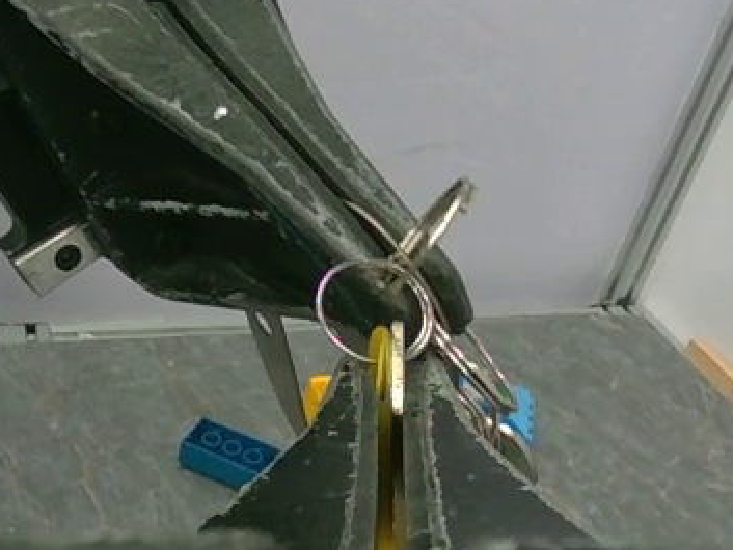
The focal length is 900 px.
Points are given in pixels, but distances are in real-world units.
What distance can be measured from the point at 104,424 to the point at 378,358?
543 millimetres

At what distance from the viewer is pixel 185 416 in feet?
2.189

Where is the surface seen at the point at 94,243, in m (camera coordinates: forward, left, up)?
(0.203, 0.060, 0.007)

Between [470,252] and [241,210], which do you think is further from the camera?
[470,252]

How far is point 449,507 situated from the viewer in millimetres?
85

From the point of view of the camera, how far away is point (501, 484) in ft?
0.298

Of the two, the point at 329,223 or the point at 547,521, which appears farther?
the point at 329,223

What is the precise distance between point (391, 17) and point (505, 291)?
13.94 inches

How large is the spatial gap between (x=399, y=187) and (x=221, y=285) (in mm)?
670

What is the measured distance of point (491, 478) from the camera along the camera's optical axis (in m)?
0.093

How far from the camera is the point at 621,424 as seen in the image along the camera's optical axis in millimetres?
790

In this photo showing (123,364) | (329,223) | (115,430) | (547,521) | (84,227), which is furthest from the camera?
(123,364)

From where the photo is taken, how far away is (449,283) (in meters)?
0.152

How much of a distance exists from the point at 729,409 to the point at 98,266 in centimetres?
59.8

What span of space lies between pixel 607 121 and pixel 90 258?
30.23 inches

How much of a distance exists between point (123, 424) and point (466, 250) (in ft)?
1.347

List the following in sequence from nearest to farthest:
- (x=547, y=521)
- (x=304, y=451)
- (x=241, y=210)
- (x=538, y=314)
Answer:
(x=547, y=521)
(x=304, y=451)
(x=241, y=210)
(x=538, y=314)

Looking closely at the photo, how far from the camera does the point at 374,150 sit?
2.667 feet

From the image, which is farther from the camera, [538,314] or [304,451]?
[538,314]

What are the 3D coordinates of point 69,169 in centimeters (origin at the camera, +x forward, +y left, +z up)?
(18.2, 5.9, 2.1)

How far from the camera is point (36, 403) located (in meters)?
0.643

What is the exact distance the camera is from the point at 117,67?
0.153m

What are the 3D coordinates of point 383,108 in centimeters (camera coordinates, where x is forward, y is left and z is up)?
(79.1, -1.6, 14.6)
